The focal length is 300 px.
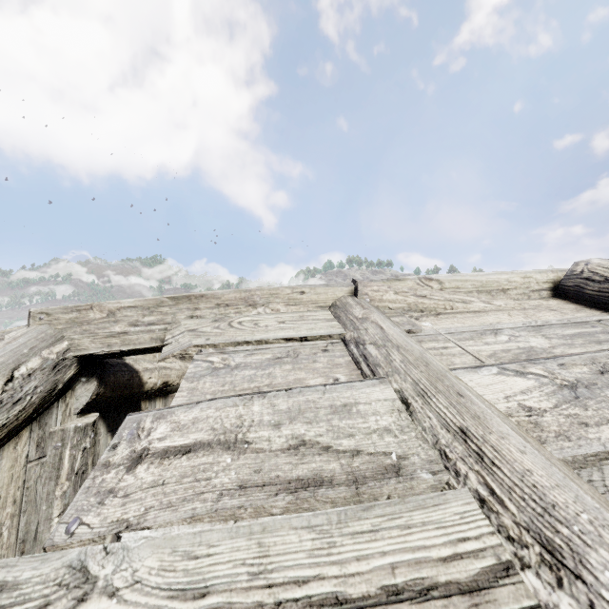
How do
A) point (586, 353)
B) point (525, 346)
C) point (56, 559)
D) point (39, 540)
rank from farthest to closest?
point (39, 540), point (525, 346), point (586, 353), point (56, 559)

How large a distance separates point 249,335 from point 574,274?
9.03ft

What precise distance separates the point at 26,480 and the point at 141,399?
168 cm

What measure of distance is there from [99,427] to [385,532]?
296cm

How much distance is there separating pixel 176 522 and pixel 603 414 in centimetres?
148

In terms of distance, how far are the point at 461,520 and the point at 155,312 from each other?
7.75 ft

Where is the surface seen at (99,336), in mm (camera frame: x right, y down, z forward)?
(-1607, 250, 2387)

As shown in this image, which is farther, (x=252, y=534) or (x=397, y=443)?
(x=397, y=443)

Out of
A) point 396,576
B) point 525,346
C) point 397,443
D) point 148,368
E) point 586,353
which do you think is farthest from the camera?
point 148,368

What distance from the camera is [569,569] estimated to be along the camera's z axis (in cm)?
63

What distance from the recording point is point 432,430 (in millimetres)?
1062

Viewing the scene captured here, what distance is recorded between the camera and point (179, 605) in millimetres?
666

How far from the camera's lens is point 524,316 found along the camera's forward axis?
2270 mm

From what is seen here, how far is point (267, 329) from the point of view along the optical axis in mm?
2143

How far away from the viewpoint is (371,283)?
252cm

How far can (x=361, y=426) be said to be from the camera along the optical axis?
114cm

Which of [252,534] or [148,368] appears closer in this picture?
[252,534]

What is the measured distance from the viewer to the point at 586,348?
1748mm

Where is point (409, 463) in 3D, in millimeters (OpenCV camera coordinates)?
(335, 508, 970)

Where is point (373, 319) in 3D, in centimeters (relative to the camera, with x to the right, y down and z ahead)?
(46, 10, 201)

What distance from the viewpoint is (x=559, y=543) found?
67 centimetres

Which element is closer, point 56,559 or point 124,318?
point 56,559

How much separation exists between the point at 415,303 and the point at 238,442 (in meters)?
1.84
